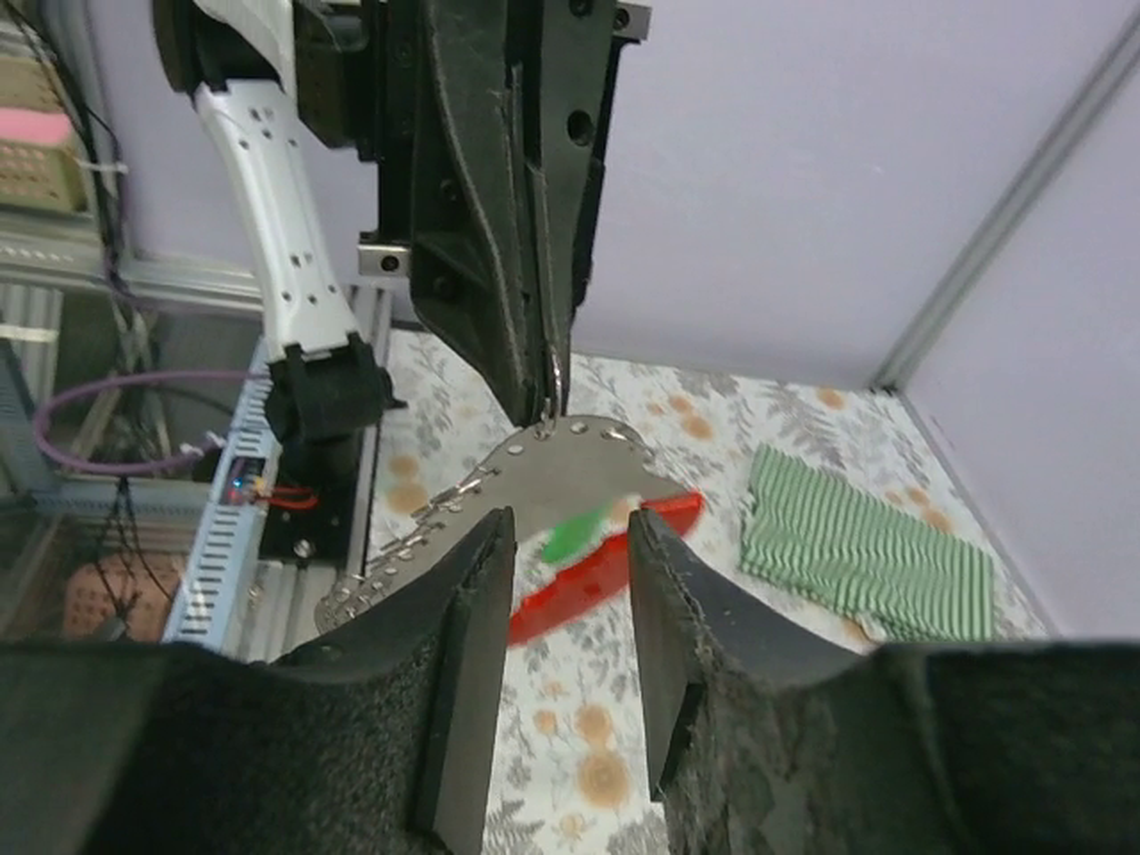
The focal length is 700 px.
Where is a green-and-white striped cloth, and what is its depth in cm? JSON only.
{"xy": [822, 538], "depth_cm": 72.6}
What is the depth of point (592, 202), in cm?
22.2
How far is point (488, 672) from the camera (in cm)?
10.3
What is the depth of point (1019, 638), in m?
0.72
